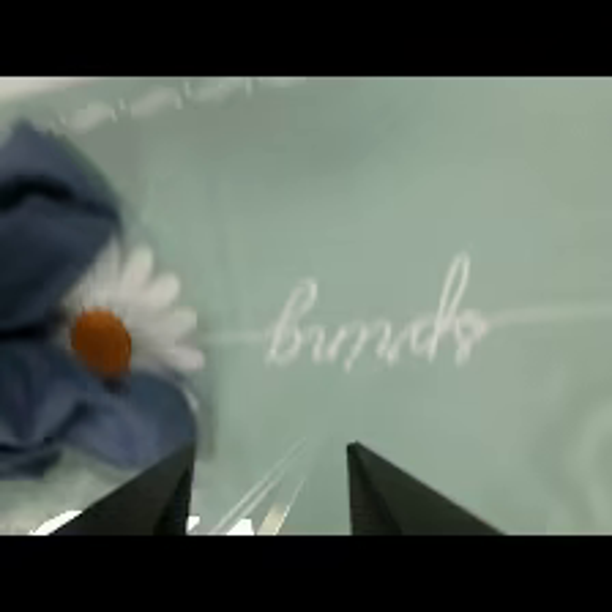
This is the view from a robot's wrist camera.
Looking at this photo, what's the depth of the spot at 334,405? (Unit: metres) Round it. It's 0.30 m away.
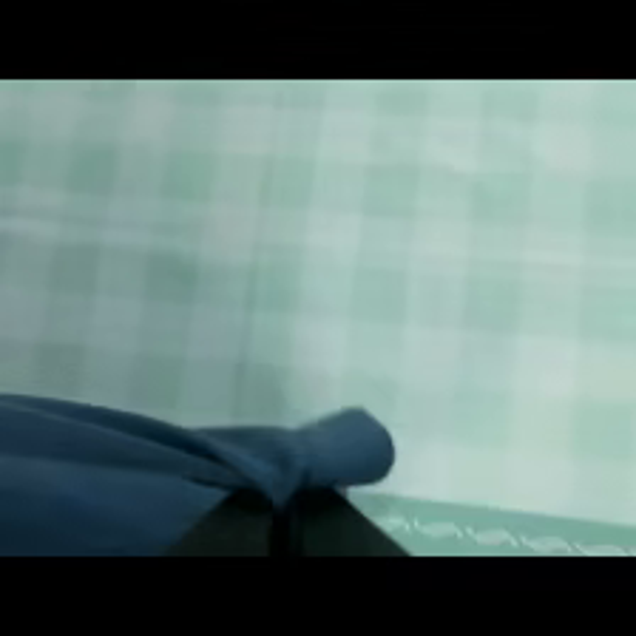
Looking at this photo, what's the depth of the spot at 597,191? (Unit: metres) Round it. It's 0.46 m away.
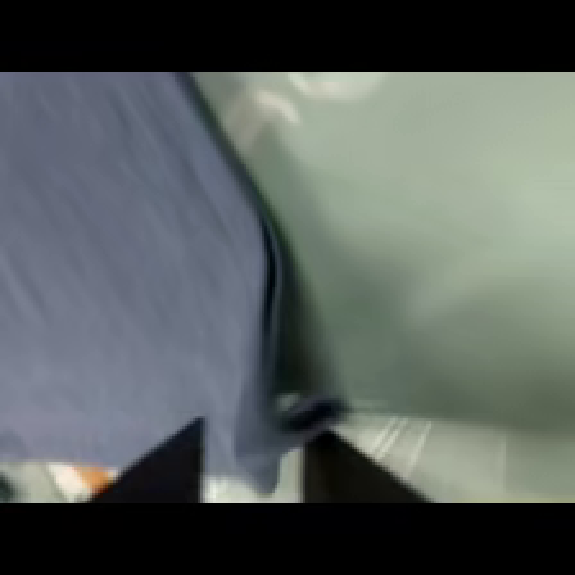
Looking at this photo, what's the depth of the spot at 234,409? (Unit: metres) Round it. It's 0.21 m away.
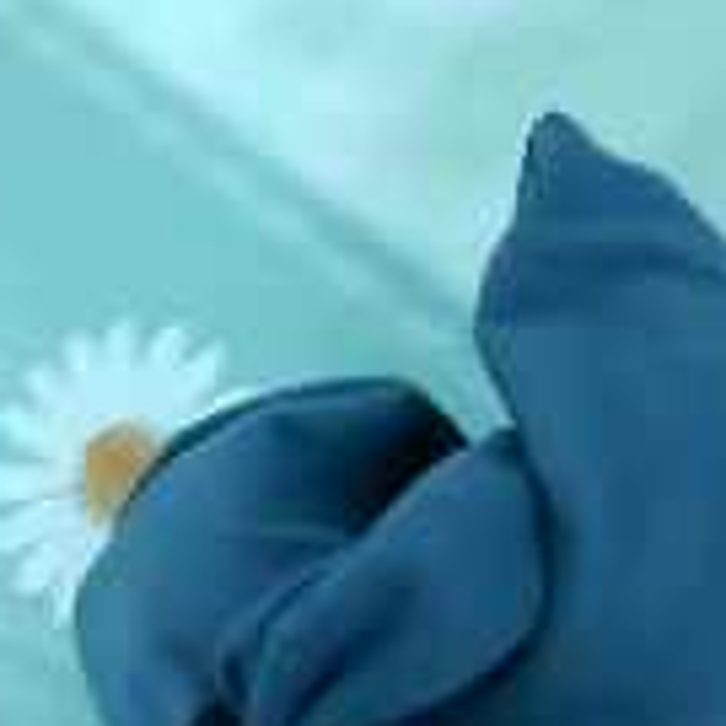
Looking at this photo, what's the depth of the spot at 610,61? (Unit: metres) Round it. It's 0.45 m away.
